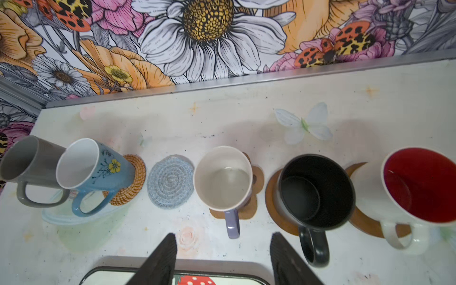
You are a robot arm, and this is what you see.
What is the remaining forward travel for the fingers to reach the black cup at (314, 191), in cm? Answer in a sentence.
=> The forward offset of the black cup at (314, 191) from the gripper's fingertips along the gripper's pointing direction is 14.7 cm.
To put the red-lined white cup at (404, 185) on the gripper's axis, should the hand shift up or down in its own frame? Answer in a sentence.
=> In the gripper's own frame, the vertical direction toward the red-lined white cup at (404, 185) is down.
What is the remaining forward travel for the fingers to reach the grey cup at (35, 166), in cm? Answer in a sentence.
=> The forward offset of the grey cup at (35, 166) from the gripper's fingertips along the gripper's pointing direction is 17.7 cm.
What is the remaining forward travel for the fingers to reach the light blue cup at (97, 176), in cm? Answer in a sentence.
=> The forward offset of the light blue cup at (97, 176) from the gripper's fingertips along the gripper's pointing direction is 15.7 cm.
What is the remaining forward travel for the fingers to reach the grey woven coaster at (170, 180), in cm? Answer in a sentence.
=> The forward offset of the grey woven coaster at (170, 180) from the gripper's fingertips along the gripper's pointing direction is 21.4 cm.
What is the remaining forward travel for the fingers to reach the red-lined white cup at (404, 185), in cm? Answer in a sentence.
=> The forward offset of the red-lined white cup at (404, 185) from the gripper's fingertips along the gripper's pointing direction is 12.9 cm.
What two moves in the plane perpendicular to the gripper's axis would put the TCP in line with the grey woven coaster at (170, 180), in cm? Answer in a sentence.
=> The alignment correction needed for the grey woven coaster at (170, 180) in gripper coordinates is 10.9 cm to the left and 11.7 cm down.
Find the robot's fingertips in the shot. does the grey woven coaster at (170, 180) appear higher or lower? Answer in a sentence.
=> The grey woven coaster at (170, 180) is higher in the shot.
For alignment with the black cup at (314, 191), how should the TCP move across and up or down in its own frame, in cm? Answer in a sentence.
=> The sideways and vertical offset from the gripper's axis to the black cup at (314, 191) is 15.5 cm to the right and 9.0 cm down.
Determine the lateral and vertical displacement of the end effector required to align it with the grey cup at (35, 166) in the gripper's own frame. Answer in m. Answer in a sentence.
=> The in-plane displacement from the gripper axis to the grey cup at (35, 166) amounts to 0.321 m to the left and 0.058 m down.
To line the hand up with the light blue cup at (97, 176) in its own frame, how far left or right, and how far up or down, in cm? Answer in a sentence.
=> Aligning the claw with the light blue cup at (97, 176) in the gripper frame takes 20.4 cm to the left and 6.5 cm down.
